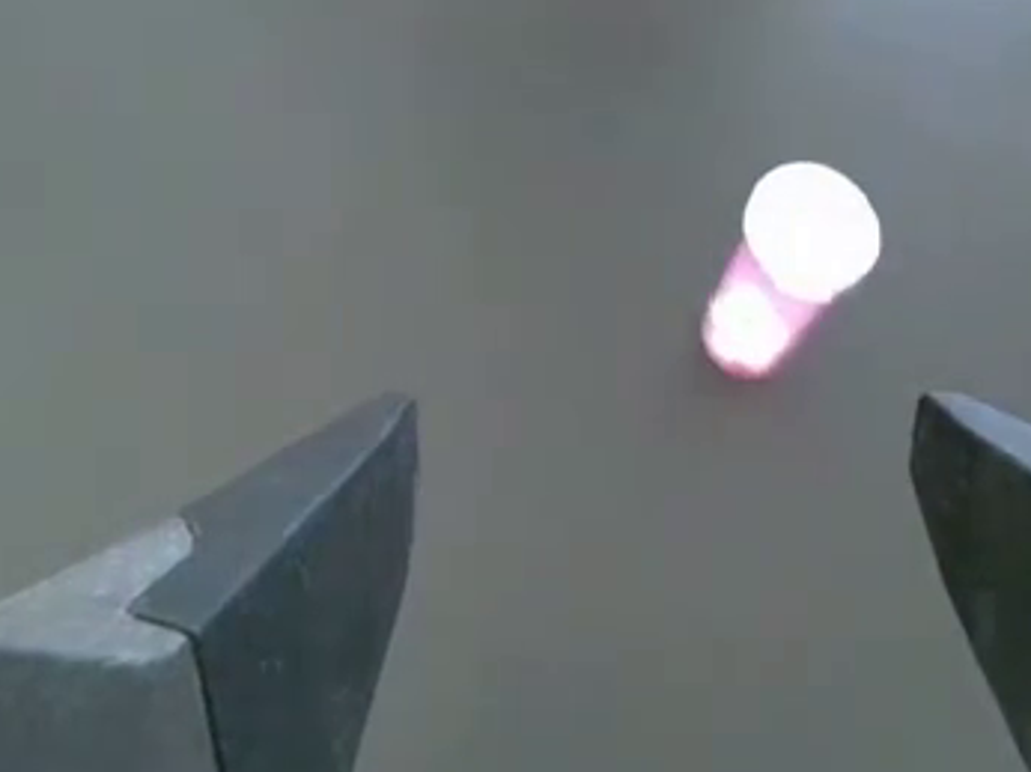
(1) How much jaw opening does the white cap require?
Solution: Around 1.0 inches
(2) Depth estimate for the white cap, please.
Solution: Around 8.0 inches
